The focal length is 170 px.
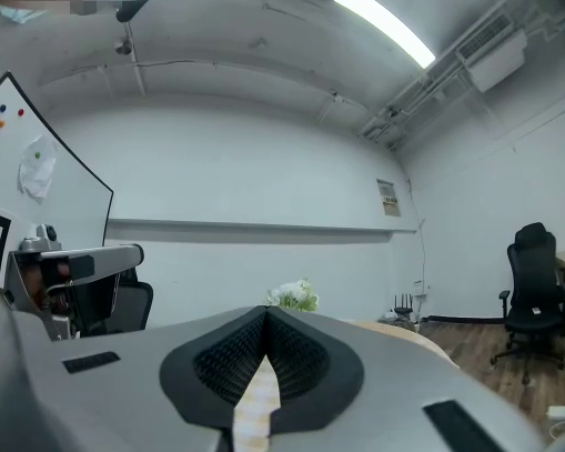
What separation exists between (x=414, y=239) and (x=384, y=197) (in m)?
0.884

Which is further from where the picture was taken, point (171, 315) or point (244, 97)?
point (244, 97)

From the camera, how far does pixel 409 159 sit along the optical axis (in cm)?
240.3

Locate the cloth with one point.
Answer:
(251,398)

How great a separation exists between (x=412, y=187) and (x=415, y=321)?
80.79 inches

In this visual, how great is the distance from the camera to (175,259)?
122.9 cm

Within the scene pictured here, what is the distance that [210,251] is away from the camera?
4.430ft

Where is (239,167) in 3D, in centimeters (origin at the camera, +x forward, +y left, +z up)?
(147.8, 40.0, 55.2)

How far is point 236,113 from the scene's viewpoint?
64.54 inches

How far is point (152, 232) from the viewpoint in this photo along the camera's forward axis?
120.2cm

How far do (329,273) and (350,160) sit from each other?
147.0 centimetres

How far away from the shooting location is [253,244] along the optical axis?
1.498m

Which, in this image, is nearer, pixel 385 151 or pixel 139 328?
pixel 139 328

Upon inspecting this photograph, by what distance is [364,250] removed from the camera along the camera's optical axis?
1.950m

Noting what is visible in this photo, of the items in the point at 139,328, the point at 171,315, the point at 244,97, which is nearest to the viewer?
the point at 139,328

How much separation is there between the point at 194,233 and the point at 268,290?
82.0 cm

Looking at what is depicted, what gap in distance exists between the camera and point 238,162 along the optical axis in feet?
4.875

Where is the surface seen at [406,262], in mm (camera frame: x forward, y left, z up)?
(2126, -1818, -529)
